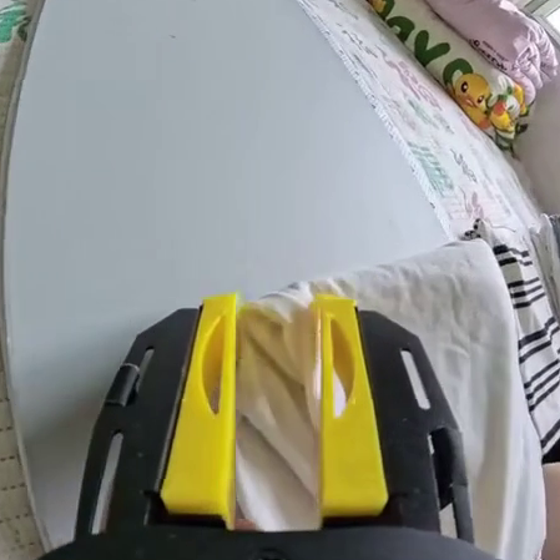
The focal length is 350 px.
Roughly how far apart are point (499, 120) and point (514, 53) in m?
0.394

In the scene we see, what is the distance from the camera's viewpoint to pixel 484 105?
4.761ft

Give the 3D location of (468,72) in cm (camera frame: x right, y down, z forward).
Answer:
(90.5, -100.4, 137.3)

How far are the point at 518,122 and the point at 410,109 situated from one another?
58.02 inches

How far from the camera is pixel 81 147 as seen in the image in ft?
0.890

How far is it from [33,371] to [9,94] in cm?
29.4

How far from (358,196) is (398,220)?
0.264 feet

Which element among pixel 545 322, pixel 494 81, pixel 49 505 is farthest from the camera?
pixel 494 81

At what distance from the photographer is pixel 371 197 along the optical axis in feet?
1.605

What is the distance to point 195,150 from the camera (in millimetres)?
342

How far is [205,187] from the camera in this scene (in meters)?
0.327

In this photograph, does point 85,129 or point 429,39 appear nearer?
point 85,129

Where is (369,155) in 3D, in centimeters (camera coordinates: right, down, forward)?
(15.0, -20.9, 55.2)

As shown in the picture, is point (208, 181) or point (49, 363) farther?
point (208, 181)

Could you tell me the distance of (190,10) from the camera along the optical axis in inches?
19.19

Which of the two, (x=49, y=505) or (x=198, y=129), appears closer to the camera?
(x=49, y=505)

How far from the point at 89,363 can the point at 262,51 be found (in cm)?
56.5

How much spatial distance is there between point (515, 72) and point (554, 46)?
3.033ft

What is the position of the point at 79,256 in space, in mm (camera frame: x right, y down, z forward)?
(-148, -18, 233)

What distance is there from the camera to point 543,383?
1.989 feet

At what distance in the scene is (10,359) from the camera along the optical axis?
178mm

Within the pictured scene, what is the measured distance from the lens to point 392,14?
1.547 m

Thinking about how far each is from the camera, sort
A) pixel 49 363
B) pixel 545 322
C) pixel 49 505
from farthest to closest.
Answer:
pixel 545 322 → pixel 49 363 → pixel 49 505
